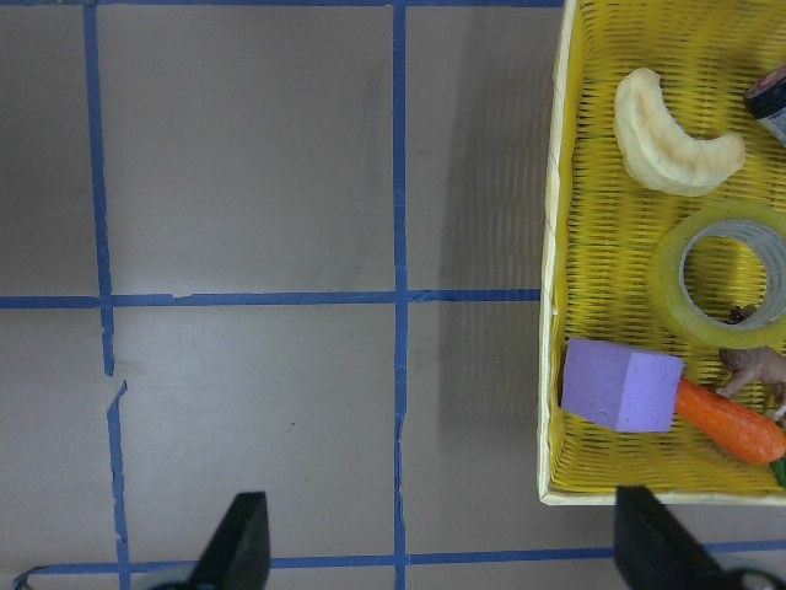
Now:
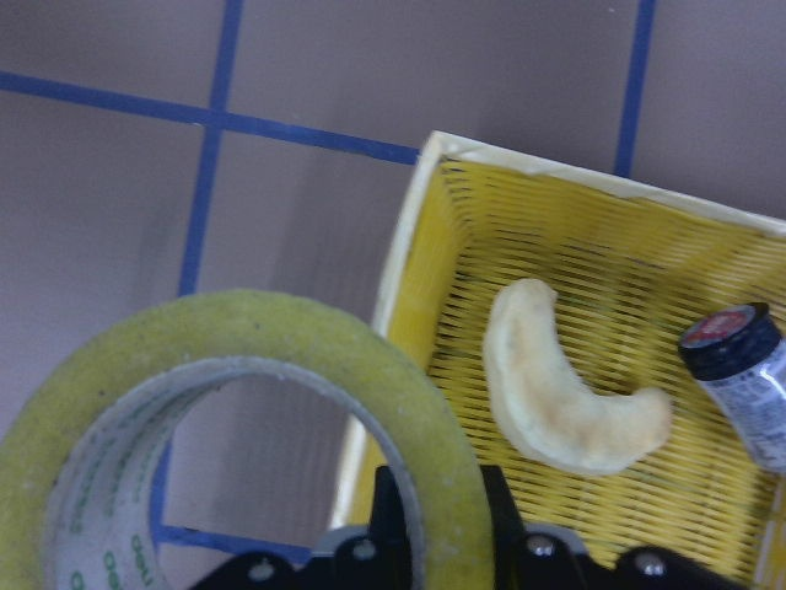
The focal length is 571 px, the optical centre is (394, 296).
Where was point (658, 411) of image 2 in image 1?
[737, 145]
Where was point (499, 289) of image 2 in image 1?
[617, 82]
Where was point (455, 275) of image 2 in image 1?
[584, 81]
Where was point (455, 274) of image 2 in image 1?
[584, 80]
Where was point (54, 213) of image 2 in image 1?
[299, 87]
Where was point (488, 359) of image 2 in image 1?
[621, 126]
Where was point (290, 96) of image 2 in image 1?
out of view
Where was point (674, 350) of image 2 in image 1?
[740, 107]
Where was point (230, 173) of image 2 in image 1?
[414, 37]
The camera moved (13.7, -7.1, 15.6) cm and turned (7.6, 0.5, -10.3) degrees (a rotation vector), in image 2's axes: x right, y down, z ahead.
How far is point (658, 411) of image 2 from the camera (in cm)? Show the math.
Same point in image 1: (737, 145)
Lens distortion: small
Corrected for the turn = (737, 145) rotated by (-7.6, -0.5, 10.3) degrees = (738, 285)
Shift in y = 285 − 411 = -126 px
Pixels from centre = 285 − 296 = -11 px
Depth = (focal length × move down − pixels from centre × move ahead) ÷ shift = (571 × (-7.1) − (-11) × 15.6) ÷ (-126) = (-4054.1 − (-171.6)) ÷ (-126) = -3882.5 ÷ (-126) = 30.8 cm
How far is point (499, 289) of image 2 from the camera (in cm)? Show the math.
Same point in image 1: (617, 82)
Lens distortion: small
Corrected for the turn = (617, 82) rotated by (-7.6, -0.5, 10.3) degrees = (630, 205)
Shift in x = 630 − 499 = 131 px
Pixels from centre = 630 − 394 = 236 px
Depth = (focal length × move right − pixels from centre × move ahead) ÷ shift = (571 × 13.7 − 236 × 15.6) ÷ 131 = (7822.7 − 3681.6) ÷ 131 = 4141.1 ÷ 131 = 31.6 cm
